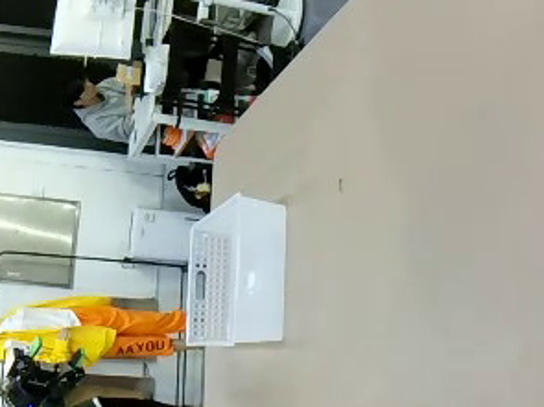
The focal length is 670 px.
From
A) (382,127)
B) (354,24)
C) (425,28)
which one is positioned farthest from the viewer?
(354,24)

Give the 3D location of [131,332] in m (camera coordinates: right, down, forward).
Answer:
(-0.807, 0.733, 3.745)

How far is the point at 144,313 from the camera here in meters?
3.83

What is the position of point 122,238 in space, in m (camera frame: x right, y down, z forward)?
(-1.027, 0.232, 4.536)

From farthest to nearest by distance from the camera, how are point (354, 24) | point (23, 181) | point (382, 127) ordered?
point (23, 181), point (354, 24), point (382, 127)

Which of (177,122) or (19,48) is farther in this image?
(19,48)

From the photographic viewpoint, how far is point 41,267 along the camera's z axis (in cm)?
431.1

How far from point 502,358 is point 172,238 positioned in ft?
12.97

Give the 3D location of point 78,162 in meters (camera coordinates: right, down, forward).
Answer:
(-1.349, -0.299, 4.562)

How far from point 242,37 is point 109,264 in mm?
1916

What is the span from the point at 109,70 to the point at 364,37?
3870 mm

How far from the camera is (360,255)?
72.8 cm

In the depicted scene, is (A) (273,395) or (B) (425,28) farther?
(A) (273,395)

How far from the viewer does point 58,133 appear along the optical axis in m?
4.58

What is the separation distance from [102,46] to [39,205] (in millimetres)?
1601

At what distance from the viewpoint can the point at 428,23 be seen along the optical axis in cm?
64.2

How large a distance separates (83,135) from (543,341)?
14.787ft

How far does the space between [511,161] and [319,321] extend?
1.220ft

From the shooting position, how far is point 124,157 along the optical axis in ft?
15.32

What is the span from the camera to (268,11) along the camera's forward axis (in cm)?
347.0

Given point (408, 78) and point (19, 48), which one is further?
point (19, 48)

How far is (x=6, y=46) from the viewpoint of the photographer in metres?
4.58

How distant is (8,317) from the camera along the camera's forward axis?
3.59 metres
